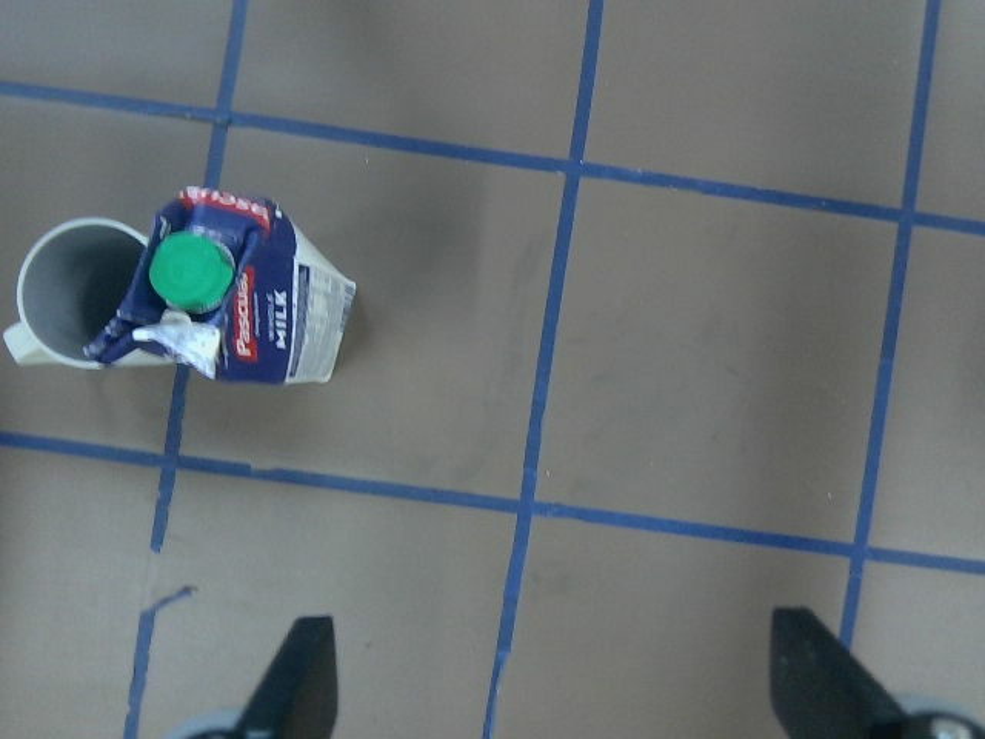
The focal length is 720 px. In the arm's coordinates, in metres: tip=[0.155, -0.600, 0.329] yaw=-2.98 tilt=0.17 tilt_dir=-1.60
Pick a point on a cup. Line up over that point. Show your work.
Cup: pixel (71, 291)
Where the gripper would land: (500, 480)
Offset right in the image ≈ -0.254 m
Offset up in the image ≈ 0.124 m
Image right, in the arm's axes = (cos(yaw), sin(yaw)) = (cos(-2.98), sin(-2.98)) = (-0.987, -0.161)
Image up, in the arm's axes = (-sin(yaw), cos(yaw)) = (0.161, -0.987)
Move = offset right * image right + offset up * image up = -0.254 * (-0.987, -0.161) + 0.124 * (0.161, -0.987) = (0.271, -0.081) m
New position = tip + move = (0.155, -0.600) + (0.271, -0.081) = (0.426, -0.681) m
Distance to move = sqrt(0.271^2 + (-0.081)^2) = 0.283 m
Already lined up (within 0.02 m)? 0.283 >= 0.02, so no
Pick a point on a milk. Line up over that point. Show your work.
Milk: pixel (248, 300)
Where the gripper would land: (500, 480)
Offset right in the image ≈ -0.117 m
Offset up in the image ≈ 0.099 m
Image right, in the arm's axes = (cos(yaw), sin(yaw)) = (cos(-2.98), sin(-2.98)) = (-0.987, -0.161)
Image up, in the arm's axes = (-sin(yaw), cos(yaw)) = (0.161, -0.987)
Move = offset right * image right + offset up * image up = -0.117 * (-0.987, -0.161) + 0.099 * (0.161, -0.987) = (0.131, -0.079) m
New position = tip + move = (0.155, -0.600) + (0.131, -0.079) = (0.286, -0.679) m
Distance to move = sqrt(0.131^2 + (-0.079)^2) = 0.153 m
Already lined up (within 0.02 m)? 0.153 >= 0.02, so no
